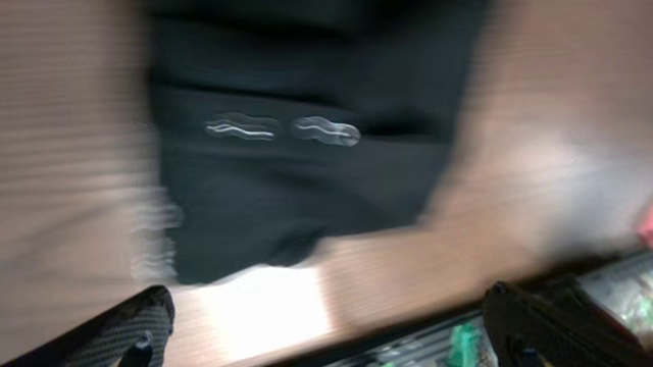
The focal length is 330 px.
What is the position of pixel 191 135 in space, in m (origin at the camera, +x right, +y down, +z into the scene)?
(-0.076, -0.027, 0.184)

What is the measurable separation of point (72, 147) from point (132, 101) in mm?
43

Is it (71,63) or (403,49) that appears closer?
(71,63)

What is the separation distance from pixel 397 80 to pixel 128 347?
0.637 ft

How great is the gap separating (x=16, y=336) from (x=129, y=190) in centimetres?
13.7

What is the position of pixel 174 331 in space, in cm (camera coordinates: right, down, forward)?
(-12.2, 11.7, 26.1)

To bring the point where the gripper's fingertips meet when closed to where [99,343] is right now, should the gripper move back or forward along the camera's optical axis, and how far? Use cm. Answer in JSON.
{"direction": "back", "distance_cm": 3.0}

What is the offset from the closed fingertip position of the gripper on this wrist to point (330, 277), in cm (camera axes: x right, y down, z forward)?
(0.2, 4.6, 18.8)

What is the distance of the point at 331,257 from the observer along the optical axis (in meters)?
0.273

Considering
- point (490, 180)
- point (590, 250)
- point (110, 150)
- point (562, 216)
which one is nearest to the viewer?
point (110, 150)

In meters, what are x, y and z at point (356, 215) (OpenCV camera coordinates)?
(0.021, 0.024, 0.255)

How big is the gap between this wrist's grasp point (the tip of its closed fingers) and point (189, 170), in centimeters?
13.6

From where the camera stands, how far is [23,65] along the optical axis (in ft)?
0.529

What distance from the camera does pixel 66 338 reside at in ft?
0.206

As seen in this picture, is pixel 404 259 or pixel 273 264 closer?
pixel 273 264

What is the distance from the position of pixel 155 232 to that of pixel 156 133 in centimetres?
7.2

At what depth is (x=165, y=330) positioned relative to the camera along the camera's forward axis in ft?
0.301

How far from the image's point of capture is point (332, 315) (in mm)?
305

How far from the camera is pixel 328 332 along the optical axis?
31.4 cm

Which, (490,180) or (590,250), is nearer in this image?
(490,180)

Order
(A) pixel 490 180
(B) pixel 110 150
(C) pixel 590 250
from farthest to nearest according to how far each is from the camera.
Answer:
1. (C) pixel 590 250
2. (A) pixel 490 180
3. (B) pixel 110 150

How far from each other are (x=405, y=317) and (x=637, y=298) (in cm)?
31.5

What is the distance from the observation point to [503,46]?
9.21 inches

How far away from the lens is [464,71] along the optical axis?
228mm

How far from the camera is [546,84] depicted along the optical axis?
259 mm

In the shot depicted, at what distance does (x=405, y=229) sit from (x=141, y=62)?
223 mm

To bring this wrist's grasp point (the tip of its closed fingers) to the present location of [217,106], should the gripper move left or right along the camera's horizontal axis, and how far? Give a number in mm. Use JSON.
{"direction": "left", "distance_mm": 59}
